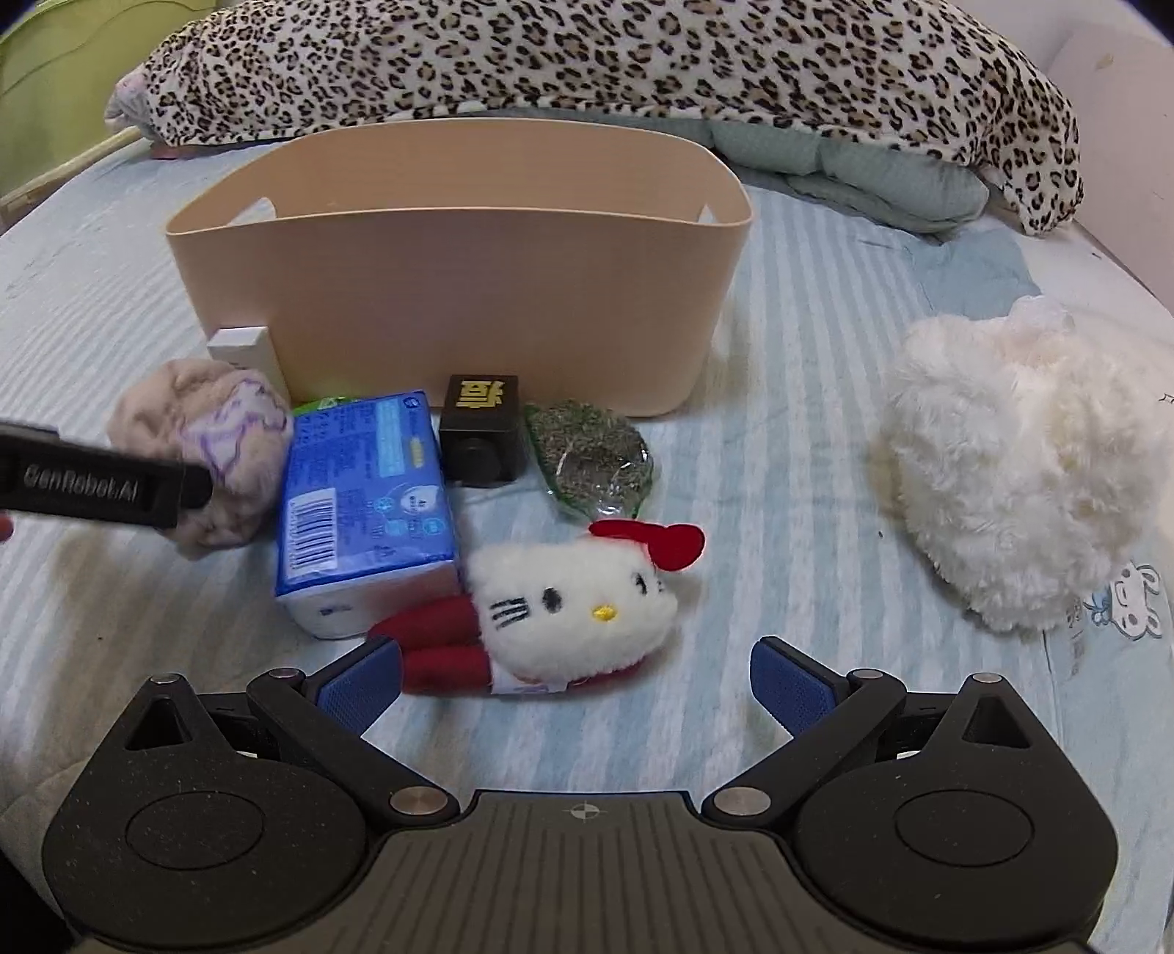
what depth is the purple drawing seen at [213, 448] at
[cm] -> 17.6cm
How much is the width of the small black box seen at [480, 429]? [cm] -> 3.7cm
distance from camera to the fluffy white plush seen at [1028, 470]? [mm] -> 180mm
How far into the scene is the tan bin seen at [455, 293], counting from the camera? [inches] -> 8.5in
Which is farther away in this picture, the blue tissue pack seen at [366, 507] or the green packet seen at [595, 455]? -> the green packet
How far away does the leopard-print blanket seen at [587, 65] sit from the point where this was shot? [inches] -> 18.6in
